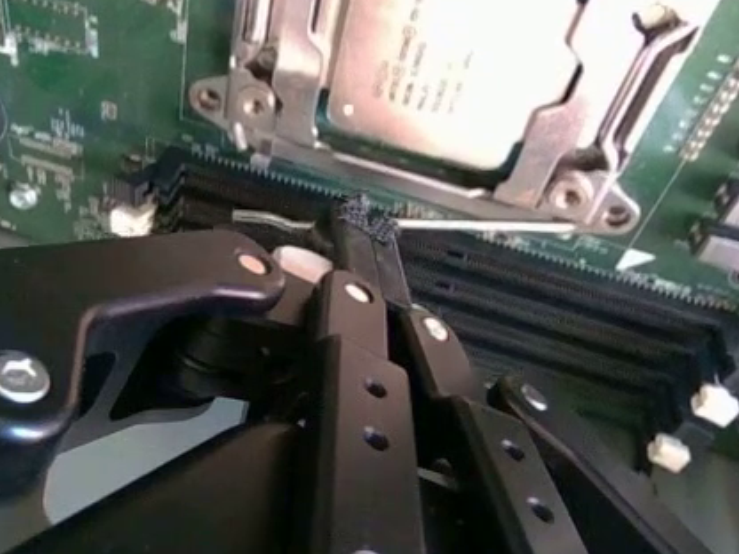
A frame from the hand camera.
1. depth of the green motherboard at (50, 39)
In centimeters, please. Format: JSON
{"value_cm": 15.6}
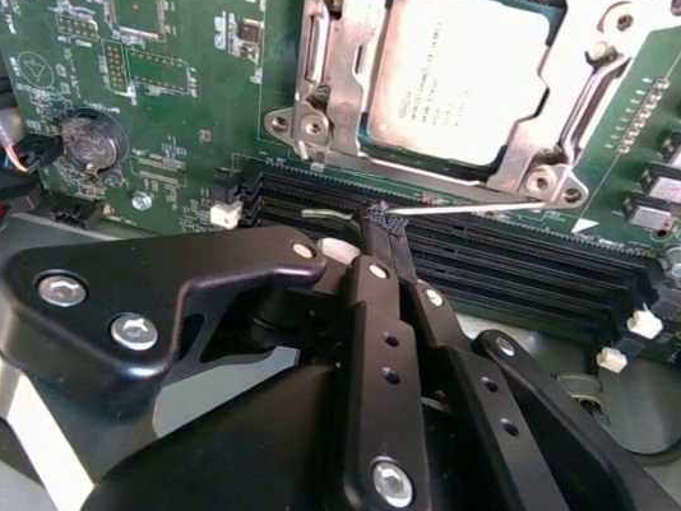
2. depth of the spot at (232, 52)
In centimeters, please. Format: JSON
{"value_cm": 14.9}
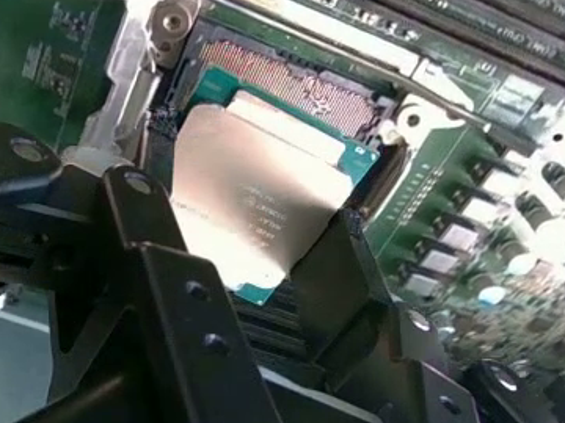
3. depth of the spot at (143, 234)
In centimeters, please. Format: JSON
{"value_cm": 9.6}
